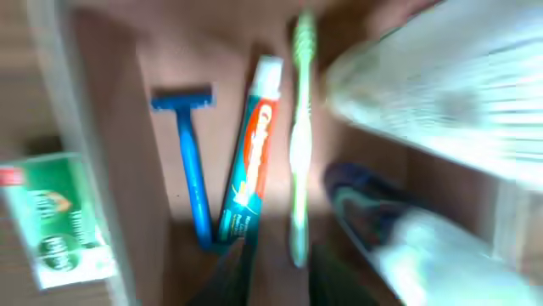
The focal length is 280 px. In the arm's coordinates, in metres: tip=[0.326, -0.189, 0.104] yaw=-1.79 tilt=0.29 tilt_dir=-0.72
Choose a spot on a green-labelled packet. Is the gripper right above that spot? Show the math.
Green-labelled packet: at (60, 219)
Going straight down, the gripper lands at: (250, 170)
Offset right in the image ≈ -0.119 m
Offset up in the image ≈ -0.023 m
Image right, in the arm's axes = (cos(yaw), sin(yaw)) = (cos(-1.79), sin(-1.79)) = (-0.217, -0.976)
Image up, in the arm's axes = (-sin(yaw), cos(yaw)) = (0.976, -0.217)
Move = offset right · image right + offset up · image up = -0.119 · (-0.217, -0.976) + (-0.023) · (0.976, -0.217) = (0.003, 0.121) m
Goal = tip + move = (0.326, -0.189) + (0.003, 0.121) = (0.329, -0.068) m
Length of the move = √(0.003² + 0.121²) = 0.121 m
Lined up (within 0.02 m)? 0.121 ≥ 0.02, so no
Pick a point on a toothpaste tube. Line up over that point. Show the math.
Toothpaste tube: at (249, 162)
Going straight down, the gripper lands at: (250, 170)
Offset right in the image ≈ 0.000 m
Offset up in the image ≈ 0.006 m
Image right, in the arm's axes = (cos(yaw), sin(yaw)) = (cos(-1.79), sin(-1.79)) = (-0.217, -0.976)
Image up, in the arm's axes = (-sin(yaw), cos(yaw)) = (0.976, -0.217)
Move = offset right · image right + offset up · image up = 0.000 · (-0.217, -0.976) + 0.006 · (0.976, -0.217) = (0.006, -0.001) m
Goal = tip + move = (0.326, -0.189) + (0.006, -0.001) = (0.332, -0.190) m
Length of the move = √(0.006² + (-0.001)²) = 0.006 m
Lined up before moving (within 0.02 m)? 0.006 < 0.02, so yes
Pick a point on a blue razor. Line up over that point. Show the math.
Blue razor: at (192, 170)
Going straight down, the gripper lands at: (250, 170)
Offset right in the image ≈ -0.041 m
Offset up in the image ≈ 0.001 m
Image right, in the arm's axes = (cos(yaw), sin(yaw)) = (cos(-1.79), sin(-1.79)) = (-0.217, -0.976)
Image up, in the arm's axes = (-sin(yaw), cos(yaw)) = (0.976, -0.217)
Move = offset right · image right + offset up · image up = -0.041 · (-0.217, -0.976) + 0.001 · (0.976, -0.217) = (0.010, 0.040) m
Goal = tip + move = (0.326, -0.189) + (0.010, 0.040) = (0.336, -0.149) m
Length of the move = √(0.010² + 0.040²) = 0.041 m
Lined up before moving (within 0.02 m)? 0.041 ≥ 0.02, so no
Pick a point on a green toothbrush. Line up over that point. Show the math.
Green toothbrush: at (299, 144)
Going straight down, the gripper lands at: (250, 170)
Offset right in the image ≈ 0.038 m
Offset up in the image ≈ 0.018 m
Image right, in the arm's axes = (cos(yaw), sin(yaw)) = (cos(-1.79), sin(-1.79)) = (-0.217, -0.976)
Image up, in the arm's axes = (-sin(yaw), cos(yaw)) = (0.976, -0.217)
Move = offset right · image right + offset up · image up = 0.038 · (-0.217, -0.976) + 0.018 · (0.976, -0.217) = (0.009, -0.041) m
Goal = tip + move = (0.326, -0.189) + (0.009, -0.041) = (0.335, -0.230) m
Length of the move = √(0.009² + (-0.041)²) = 0.042 m
Lined up before moving (within 0.02 m)? 0.042 ≥ 0.02, so no
